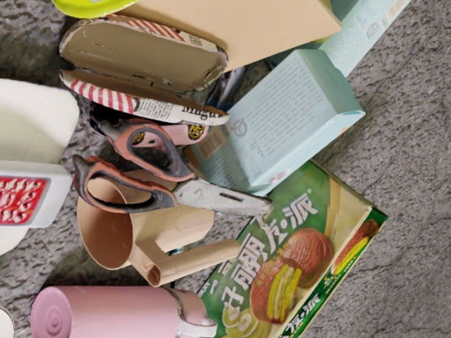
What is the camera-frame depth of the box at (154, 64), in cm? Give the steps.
Edges: (61, 73), (228, 115)
Physical size across the view: about 14.2 cm
Size in pixels = sqrt((228 - 61)^2 + (115 - 73)^2) = 172 px
Focal length: about 800 px
Distance from the camera = focal length * physical size / size in pixels = 800 * 14.2 / 172 = 66.0 cm
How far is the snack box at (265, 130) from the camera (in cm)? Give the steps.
Edges: (207, 179), (340, 72)
Physical size across the view: about 16.2 cm
Size in pixels = sqrt((340 - 207)^2 + (179 - 72)^2) = 171 px
Distance from the camera = focal length * physical size / size in pixels = 800 * 16.2 / 171 = 75.8 cm
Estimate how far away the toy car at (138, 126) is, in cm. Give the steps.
Edges: (88, 114), (204, 137)
Physical size across the view: about 10.5 cm
Size in pixels = sqrt((204 - 88)^2 + (137 - 114)^2) = 118 px
Distance from the camera = focal length * physical size / size in pixels = 800 * 10.5 / 118 = 71.2 cm
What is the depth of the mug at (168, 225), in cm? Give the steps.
Edges: (76, 204), (239, 253)
Physical size across the view: about 15.6 cm
Size in pixels = sqrt((239 - 76)^2 + (253 - 204)^2) = 170 px
Distance from the camera = focal length * physical size / size in pixels = 800 * 15.6 / 170 = 73.4 cm
